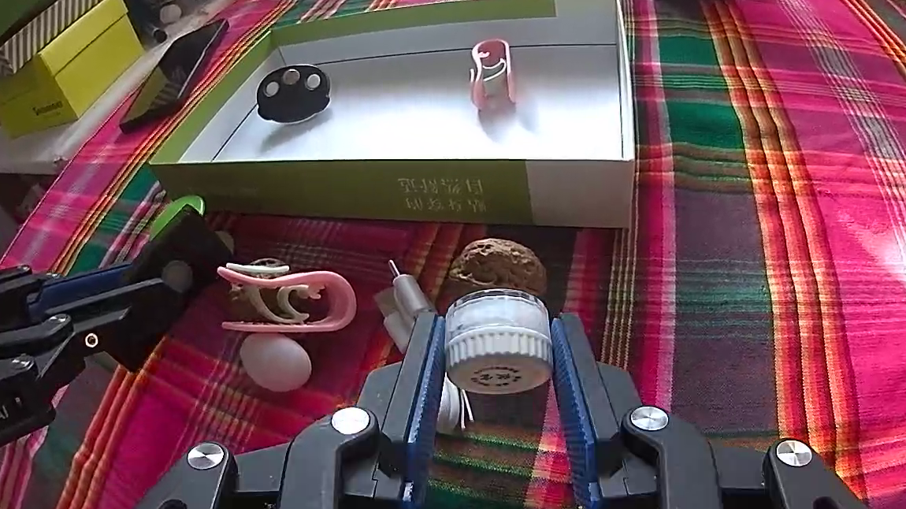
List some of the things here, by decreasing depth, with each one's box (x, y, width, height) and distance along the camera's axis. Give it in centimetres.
black smartphone: [120, 20, 108, 112]; 34.5 cm
black round object: [257, 65, 73, 59]; 26.6 cm
pink plastic clip: [471, 39, 44, 72]; 24.5 cm
pink plastic clip: [217, 266, 140, 70]; 16.8 cm
white ball: [239, 333, 72, 59]; 14.3 cm

